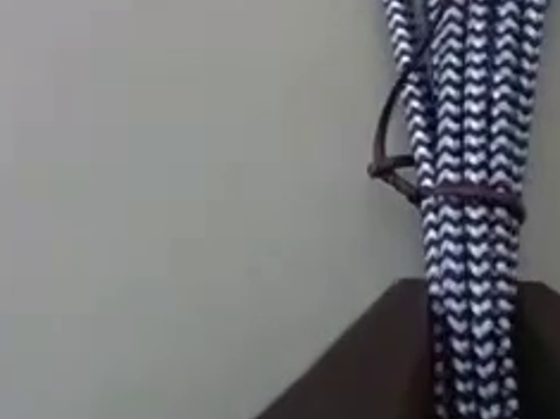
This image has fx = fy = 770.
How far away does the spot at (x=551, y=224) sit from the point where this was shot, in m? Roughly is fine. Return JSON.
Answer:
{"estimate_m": 0.10}
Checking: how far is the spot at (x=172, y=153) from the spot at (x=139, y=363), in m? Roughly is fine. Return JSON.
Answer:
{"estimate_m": 0.03}
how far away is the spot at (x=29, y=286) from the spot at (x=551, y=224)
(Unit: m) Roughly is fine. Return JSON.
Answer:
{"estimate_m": 0.07}
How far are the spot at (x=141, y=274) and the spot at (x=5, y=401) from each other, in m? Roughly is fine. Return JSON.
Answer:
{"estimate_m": 0.02}
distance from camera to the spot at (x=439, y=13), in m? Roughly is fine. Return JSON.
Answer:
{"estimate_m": 0.10}
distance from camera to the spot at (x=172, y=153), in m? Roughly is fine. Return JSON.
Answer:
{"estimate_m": 0.11}
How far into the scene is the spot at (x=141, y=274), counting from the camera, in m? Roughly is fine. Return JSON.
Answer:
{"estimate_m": 0.11}
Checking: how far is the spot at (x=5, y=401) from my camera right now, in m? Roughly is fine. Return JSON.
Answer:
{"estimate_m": 0.11}
